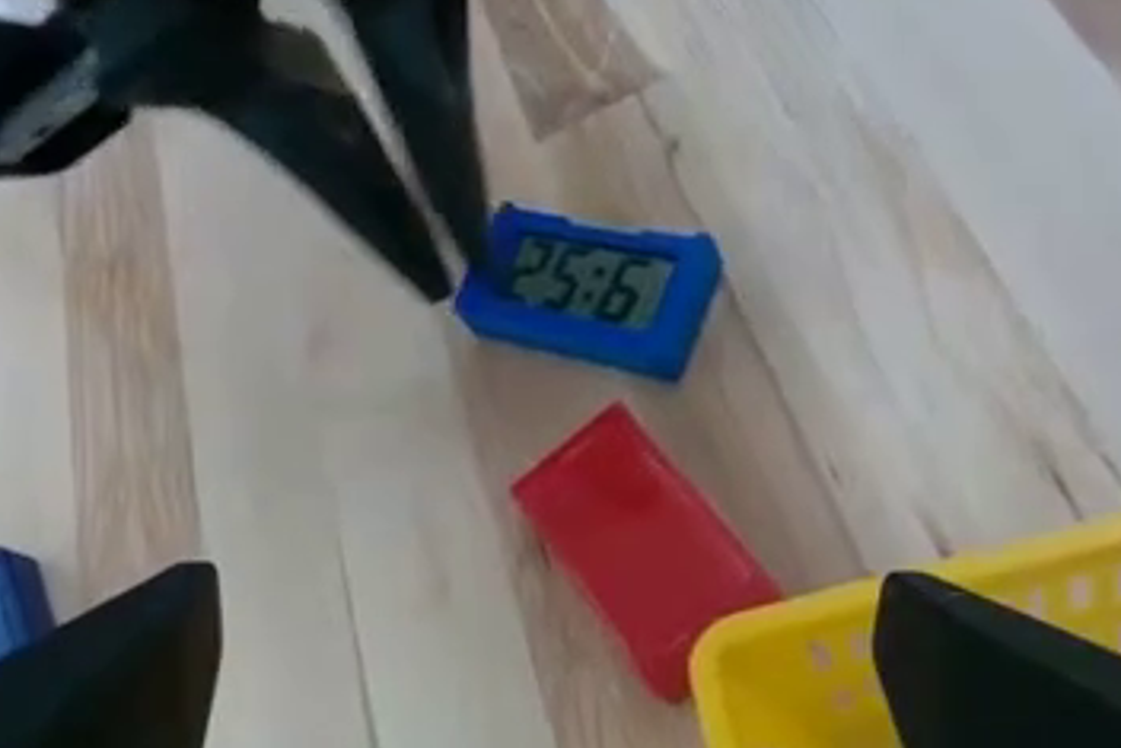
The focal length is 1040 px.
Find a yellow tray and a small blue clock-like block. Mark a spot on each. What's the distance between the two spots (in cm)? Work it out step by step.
Yellow tray: pixel (1093, 606), depth ≈ 17.1 cm
Small blue clock-like block: pixel (590, 288), depth ≈ 26.6 cm
Offset across the image ≈ 9.8 cm
Depth offset = 26.6 − 17.1 = 9.5 cm
Straight-line distance = √(offset across the image² + depth offset²) = √(9.8² + 9.5²) = 13.6 cm
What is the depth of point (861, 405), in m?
0.237
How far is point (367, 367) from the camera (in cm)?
30.3
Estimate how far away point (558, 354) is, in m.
0.275
